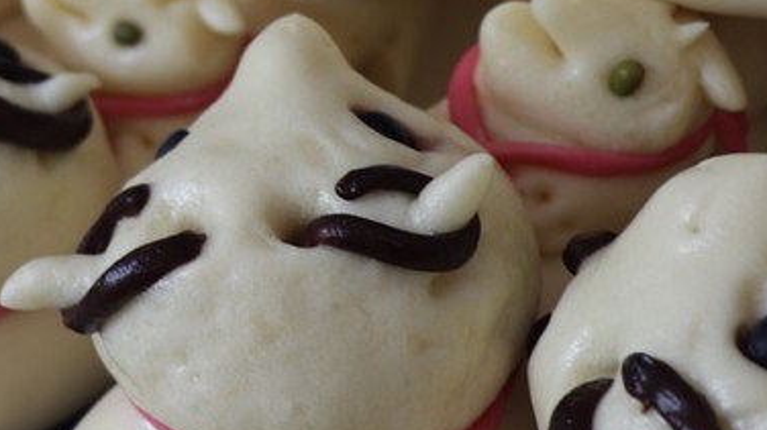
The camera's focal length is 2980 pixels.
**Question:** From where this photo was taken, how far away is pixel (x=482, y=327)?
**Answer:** 54.1 cm

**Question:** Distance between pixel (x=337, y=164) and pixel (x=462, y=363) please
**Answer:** 4.3 cm

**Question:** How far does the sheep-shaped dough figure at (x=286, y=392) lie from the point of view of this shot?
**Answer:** 53.4 cm

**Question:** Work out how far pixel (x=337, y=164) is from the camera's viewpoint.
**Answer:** 54.8 cm

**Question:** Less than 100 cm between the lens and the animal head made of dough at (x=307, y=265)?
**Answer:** yes

